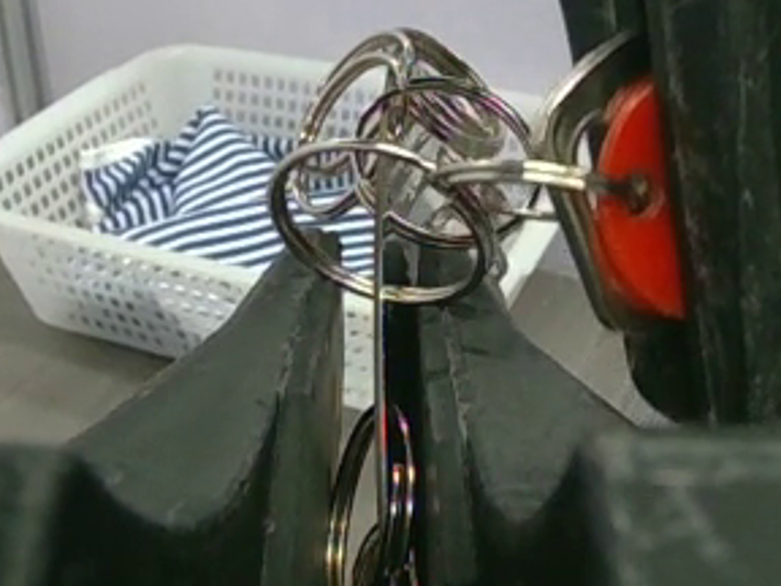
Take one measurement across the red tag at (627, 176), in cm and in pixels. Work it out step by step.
Actual size: about 1.8 cm
Endpoints: (617, 97), (645, 309)
Apparent size = sqrt((645 - 617)^2 + (309 - 97)^2) = 214 px
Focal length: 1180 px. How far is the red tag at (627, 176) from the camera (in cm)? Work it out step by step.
Depth = focal length * actual size / apparent size = 1180 * 1.8 / 214 = 9.9 cm
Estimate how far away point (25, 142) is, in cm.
74.5
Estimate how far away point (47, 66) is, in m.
0.996
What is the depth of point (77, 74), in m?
0.981
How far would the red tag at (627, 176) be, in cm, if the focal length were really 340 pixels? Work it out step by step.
Depth = focal length * actual size / apparent size = 340 * 1.8 / 214 = 2.9 cm
